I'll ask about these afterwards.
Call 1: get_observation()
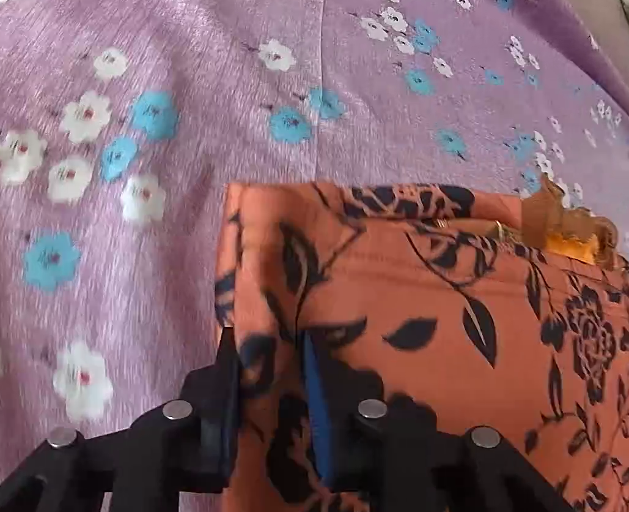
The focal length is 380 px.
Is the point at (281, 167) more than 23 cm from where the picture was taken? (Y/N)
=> N.
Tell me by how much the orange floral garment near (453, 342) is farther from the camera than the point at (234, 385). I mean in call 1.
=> 5.2 cm.
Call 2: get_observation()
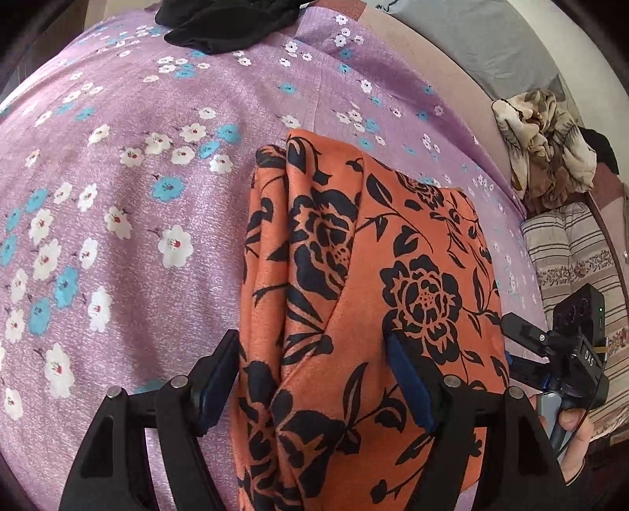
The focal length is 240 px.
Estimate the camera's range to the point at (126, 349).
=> 8.6 cm.
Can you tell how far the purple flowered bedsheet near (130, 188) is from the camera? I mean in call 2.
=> 11.6 cm.
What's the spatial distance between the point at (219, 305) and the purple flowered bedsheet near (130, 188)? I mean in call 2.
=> 9.9 cm.
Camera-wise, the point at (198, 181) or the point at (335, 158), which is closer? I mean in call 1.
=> The point at (198, 181).
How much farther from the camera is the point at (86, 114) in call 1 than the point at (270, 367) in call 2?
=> 4.3 cm.
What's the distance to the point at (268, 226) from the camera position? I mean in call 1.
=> 10.7 cm.
